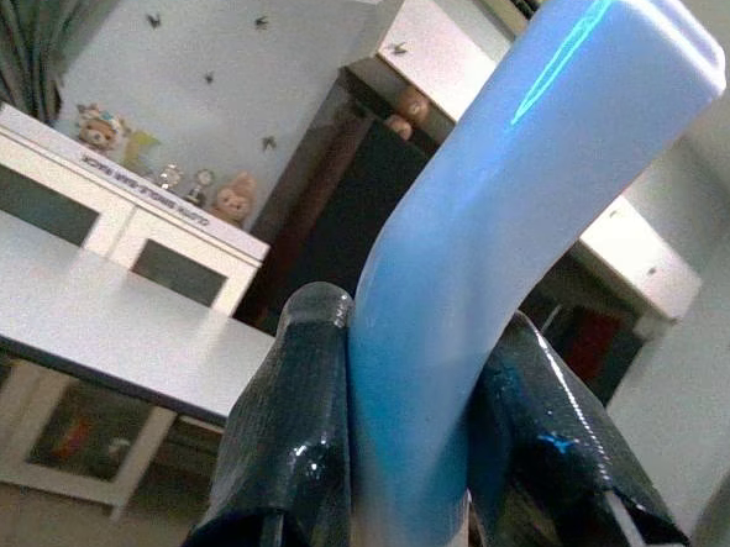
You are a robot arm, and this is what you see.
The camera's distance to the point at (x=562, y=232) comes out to 2.6 inches.
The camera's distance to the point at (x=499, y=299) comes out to 2.6 inches.
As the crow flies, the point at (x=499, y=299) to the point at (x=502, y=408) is 0.5 inches.
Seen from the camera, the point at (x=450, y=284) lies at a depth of 2.5 inches.
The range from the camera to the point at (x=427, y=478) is 2.8 inches.
